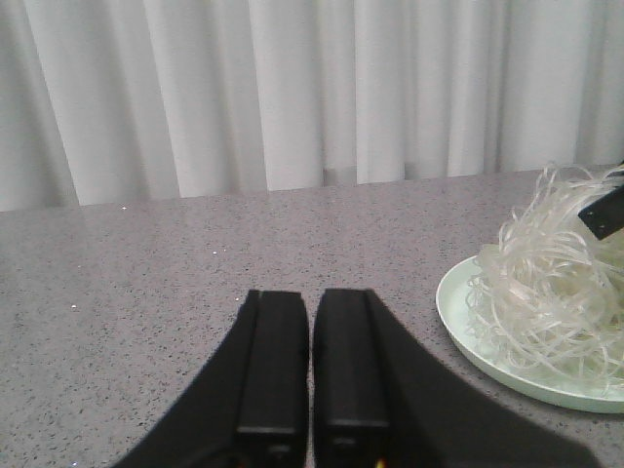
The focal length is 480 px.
farther one between pixel x=204, y=313 and pixel x=42, y=63: Pixel x=42, y=63.
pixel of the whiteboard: Can't see any whiteboard.
the plate depth: 0.370 metres.
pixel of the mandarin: Not in the image.
the vermicelli distance from lens: 0.316 metres.
